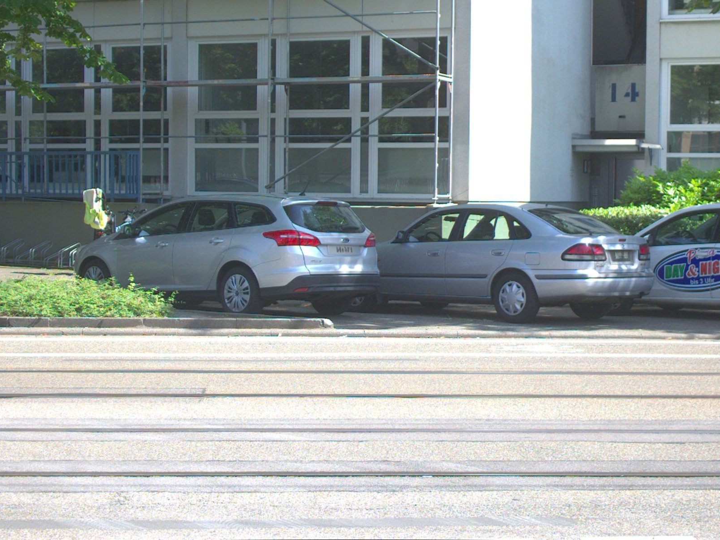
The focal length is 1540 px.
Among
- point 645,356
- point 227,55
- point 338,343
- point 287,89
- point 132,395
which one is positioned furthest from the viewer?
point 227,55

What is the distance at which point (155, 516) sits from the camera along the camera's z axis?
7395 mm

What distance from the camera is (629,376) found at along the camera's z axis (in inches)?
503

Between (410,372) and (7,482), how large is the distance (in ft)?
17.6

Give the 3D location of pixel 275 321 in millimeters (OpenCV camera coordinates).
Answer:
(-920, 557, 16719)

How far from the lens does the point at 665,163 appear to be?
31.9 m

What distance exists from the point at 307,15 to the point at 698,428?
60.6 feet

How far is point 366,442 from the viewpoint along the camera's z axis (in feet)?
30.7

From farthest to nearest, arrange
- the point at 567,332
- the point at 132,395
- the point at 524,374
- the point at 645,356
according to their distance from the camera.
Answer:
the point at 567,332, the point at 645,356, the point at 524,374, the point at 132,395

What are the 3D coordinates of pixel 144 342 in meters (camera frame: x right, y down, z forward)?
(-2.20, 0.73, 15.68)

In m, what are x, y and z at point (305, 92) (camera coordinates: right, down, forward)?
(-1.14, -3.71, 32.27)

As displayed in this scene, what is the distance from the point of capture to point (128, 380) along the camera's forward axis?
1217 cm

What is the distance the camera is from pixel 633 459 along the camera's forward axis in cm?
883

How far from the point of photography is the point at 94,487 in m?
7.86

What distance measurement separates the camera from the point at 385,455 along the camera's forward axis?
29.3 feet

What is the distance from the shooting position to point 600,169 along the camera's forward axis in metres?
33.0

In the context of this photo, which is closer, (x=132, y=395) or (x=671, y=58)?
(x=132, y=395)

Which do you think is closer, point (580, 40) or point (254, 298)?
point (254, 298)

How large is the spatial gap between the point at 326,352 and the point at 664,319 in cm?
629

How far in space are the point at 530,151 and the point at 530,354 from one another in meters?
14.6

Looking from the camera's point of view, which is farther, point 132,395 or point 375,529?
point 132,395

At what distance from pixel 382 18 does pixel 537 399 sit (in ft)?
53.8

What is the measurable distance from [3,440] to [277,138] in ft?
62.5
